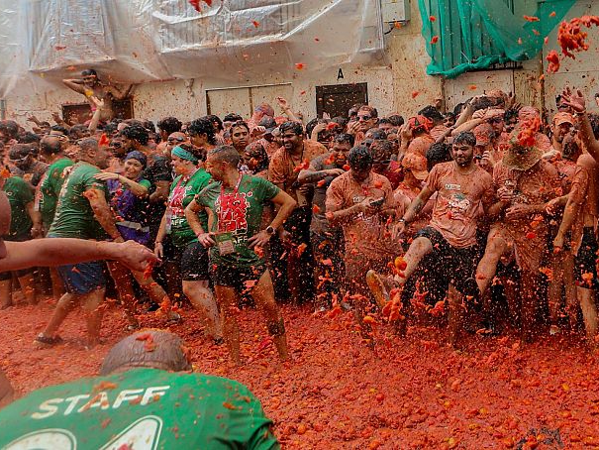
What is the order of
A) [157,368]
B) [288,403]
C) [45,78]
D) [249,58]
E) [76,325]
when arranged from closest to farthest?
1. [157,368]
2. [288,403]
3. [76,325]
4. [249,58]
5. [45,78]

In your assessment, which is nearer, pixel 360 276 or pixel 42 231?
pixel 360 276

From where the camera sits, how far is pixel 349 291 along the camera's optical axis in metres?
7.57

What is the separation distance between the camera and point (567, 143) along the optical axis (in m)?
7.28

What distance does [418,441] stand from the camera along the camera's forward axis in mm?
5198

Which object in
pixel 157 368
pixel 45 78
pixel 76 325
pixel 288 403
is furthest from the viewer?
pixel 45 78

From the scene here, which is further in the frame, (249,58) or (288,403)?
(249,58)

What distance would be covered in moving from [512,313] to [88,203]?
14.9 ft

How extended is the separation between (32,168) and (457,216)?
5.84 m

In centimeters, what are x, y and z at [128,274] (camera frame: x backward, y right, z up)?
(-889, -203, -58)

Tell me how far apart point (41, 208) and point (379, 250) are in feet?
14.2

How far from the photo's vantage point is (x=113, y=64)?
719 inches

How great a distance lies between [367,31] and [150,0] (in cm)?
577

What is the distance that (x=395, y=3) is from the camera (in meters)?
14.0

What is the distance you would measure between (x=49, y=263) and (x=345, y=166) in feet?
16.0

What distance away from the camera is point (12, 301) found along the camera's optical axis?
10.4 metres

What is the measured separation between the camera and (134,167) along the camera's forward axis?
343 inches

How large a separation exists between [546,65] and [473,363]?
788 centimetres

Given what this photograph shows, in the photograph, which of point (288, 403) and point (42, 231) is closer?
point (288, 403)

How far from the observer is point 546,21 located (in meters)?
12.7

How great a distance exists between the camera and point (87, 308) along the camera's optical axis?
7.98 m

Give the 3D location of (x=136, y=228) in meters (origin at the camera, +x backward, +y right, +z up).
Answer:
(-8.90, -1.94, -0.04)

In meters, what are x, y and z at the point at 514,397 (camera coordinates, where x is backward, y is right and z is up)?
(-5.79, 1.71, -1.38)
